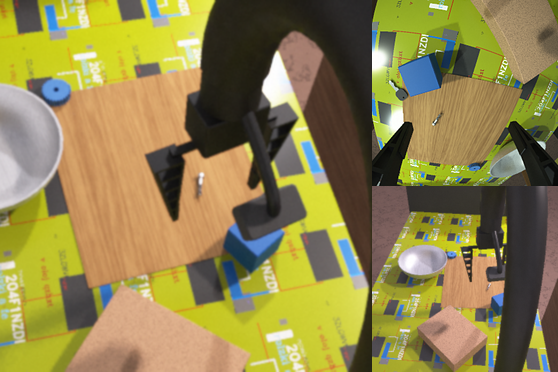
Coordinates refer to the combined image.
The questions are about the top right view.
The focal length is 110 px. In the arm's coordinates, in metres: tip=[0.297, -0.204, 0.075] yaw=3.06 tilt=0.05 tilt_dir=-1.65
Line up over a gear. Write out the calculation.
Gear: at (474, 166)
Where the gripper would land: (456, 81)
Error right in the picture ≈ 0.074 m
Error up in the picture ≈ -0.284 m
Picture right, in the arm's axes = (cos(yaw), sin(yaw)) = (cos(3.06), sin(3.06)) = (-0.997, 0.082)
Picture up, in the arm's axes = (-sin(yaw), cos(yaw)) = (-0.082, -0.997)
Move = error right · picture right + error up · picture up = 0.074 · (-0.997, 0.082) + (-0.284) · (-0.082, -0.997) = (-0.050, 0.289) m
Goal = tip + move = (0.297, -0.204) + (-0.050, 0.289) = (0.247, 0.085) m
Length of the move = √((-0.050)² + 0.289²) = 0.293 m
Lined up before moving (within 0.02 m)? 0.293 ≥ 0.02, so no
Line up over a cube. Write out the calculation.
Cube: at (422, 75)
Where the gripper would land: (456, 81)
Error right in the picture ≈ -0.051 m
Error up in the picture ≈ 0.027 m
Picture right, in the arm's axes = (cos(yaw), sin(yaw)) = (cos(3.06), sin(3.06)) = (-0.997, 0.082)
Picture up, in the arm's axes = (-sin(yaw), cos(yaw)) = (-0.082, -0.997)
Move = error right · picture right + error up · picture up = -0.051 · (-0.997, 0.082) + 0.027 · (-0.082, -0.997) = (0.049, -0.031) m
Goal = tip + move = (0.297, -0.204) + (0.049, -0.031) = (0.346, -0.235) m
Length of the move = √(0.049² + (-0.031)²) = 0.058 m
Lined up before moving (within 0.02 m)? 0.058 ≥ 0.02, so no
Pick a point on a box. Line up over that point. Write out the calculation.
Box: at (521, 25)
Where the gripper would land: (456, 81)
Error right in the picture ≈ 0.097 m
Error up in the picture ≈ 0.111 m
Picture right, in the arm's axes = (cos(yaw), sin(yaw)) = (cos(3.06), sin(3.06)) = (-0.997, 0.082)
Picture up, in the arm's axes = (-sin(yaw), cos(yaw)) = (-0.082, -0.997)
Move = error right · picture right + error up · picture up = 0.097 · (-0.997, 0.082) + 0.111 · (-0.082, -0.997) = (-0.106, -0.103) m
Goal = tip + move = (0.297, -0.204) + (-0.106, -0.103) = (0.191, -0.307) m
Length of the move = √((-0.106)² + (-0.103)²) = 0.148 m
Lined up before moving (within 0.02 m)? 0.148 ≥ 0.02, so no
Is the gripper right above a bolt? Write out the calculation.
Bolt: at (436, 120)
Where the gripper would land: (456, 81)
Error right in the picture ≈ -0.040 m
Error up in the picture ≈ -0.085 m
Picture right, in the arm's axes = (cos(yaw), sin(yaw)) = (cos(3.06), sin(3.06)) = (-0.997, 0.082)
Picture up, in the arm's axes = (-sin(yaw), cos(yaw)) = (-0.082, -0.997)
Move = error right · picture right + error up · picture up = -0.040 · (-0.997, 0.082) + (-0.085) · (-0.082, -0.997) = (0.047, 0.081) m
Goal = tip + move = (0.297, -0.204) + (0.047, 0.081) = (0.344, -0.123) m
Length of the move = √(0.047² + 0.081²) = 0.094 m
Lined up (within 0.02 m)? 0.094 ≥ 0.02, so no
